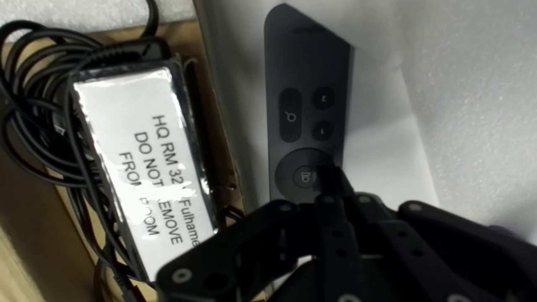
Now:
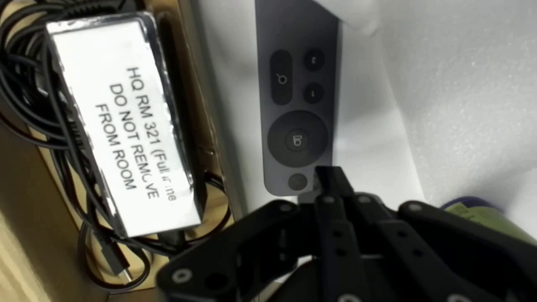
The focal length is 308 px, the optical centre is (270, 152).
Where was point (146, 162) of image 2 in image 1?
[170, 209]
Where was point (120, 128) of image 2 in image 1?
[144, 176]
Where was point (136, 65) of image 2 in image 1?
[161, 113]
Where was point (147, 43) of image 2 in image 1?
[174, 92]
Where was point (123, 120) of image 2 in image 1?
[147, 167]
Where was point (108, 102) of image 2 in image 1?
[133, 150]
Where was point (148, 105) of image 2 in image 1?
[173, 153]
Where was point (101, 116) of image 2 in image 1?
[125, 164]
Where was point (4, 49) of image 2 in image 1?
[22, 90]
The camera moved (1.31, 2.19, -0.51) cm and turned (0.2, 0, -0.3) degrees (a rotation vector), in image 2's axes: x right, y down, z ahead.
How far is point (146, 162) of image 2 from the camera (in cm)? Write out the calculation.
Same point in image 1: (170, 209)
Lens distortion: small
With the camera's turn undone = (170, 209) rotated by (-0.2, 0, 0.3) degrees = (170, 210)
Disparity in y = 210 - 162 = 48 px
Pixels from centre = 210 - 152 = 58 px
Depth = (focal length × move down - pixels from centre × move ahead) / disparity = (308 × 2.19 - 58 × (-0.51)) / 48 = (674.52 - (-29.58)) / 48 = 704.1 / 48 = 14.7 cm
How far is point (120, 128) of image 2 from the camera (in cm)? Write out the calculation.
Same point in image 1: (144, 176)
Lens distortion: small
With the camera's turn undone = (144, 176) rotated by (-0.2, 0, 0.3) degrees = (144, 176)
Disparity in y = 176 - 128 = 48 px
Pixels from centre = 176 - 152 = 24 px
Depth = (focal length × move down - pixels from centre × move ahead) / disparity = (308 × 2.19 - 24 × (-0.51)) / 48 = (674.52 - (-12.24)) / 48 = 686.76 / 48 = 14.3 cm
